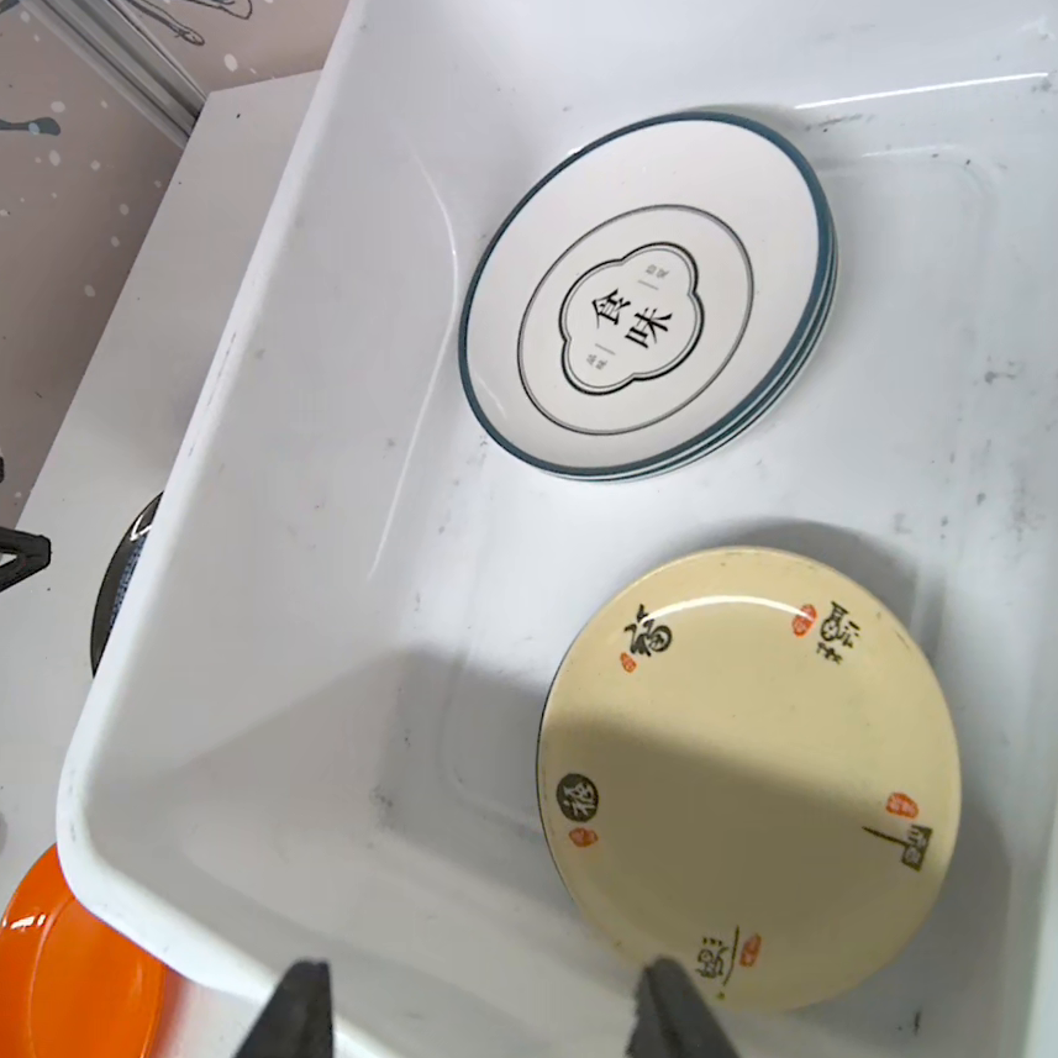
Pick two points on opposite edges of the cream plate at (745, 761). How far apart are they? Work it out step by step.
Actual size ~ 15.2 cm
Opposite edges: (556, 679), (947, 869)
Size in pixels = sqrt((947 - 556)**2 + (869 - 679)**2) = 435 px
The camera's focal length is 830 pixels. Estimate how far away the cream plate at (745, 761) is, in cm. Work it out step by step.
Depth = focal length * actual size / size in pixels = 830 * 15.2 / 435 = 29.0 cm
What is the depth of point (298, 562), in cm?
37.0
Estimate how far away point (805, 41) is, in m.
0.373
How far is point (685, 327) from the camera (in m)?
0.380
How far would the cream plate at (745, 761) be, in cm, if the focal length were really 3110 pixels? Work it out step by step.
Depth = focal length * actual size / size in pixels = 3110 * 15.2 / 435 = 108.7 cm
